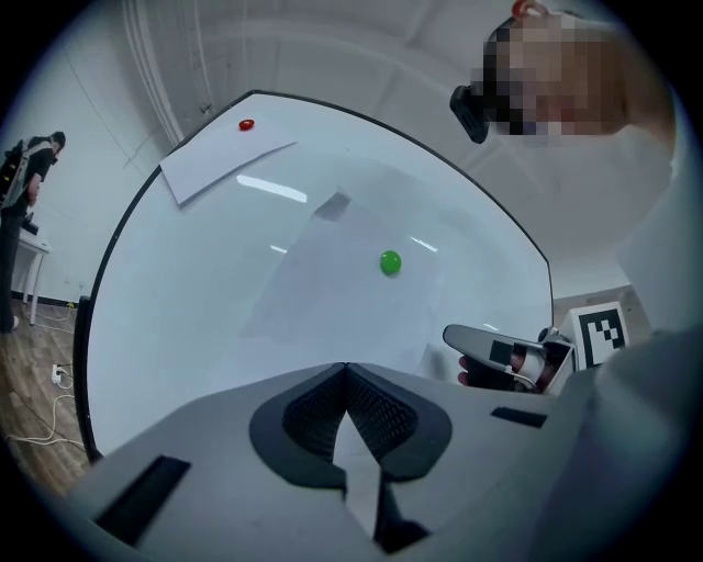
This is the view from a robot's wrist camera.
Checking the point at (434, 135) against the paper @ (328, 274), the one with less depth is the paper @ (328, 274).
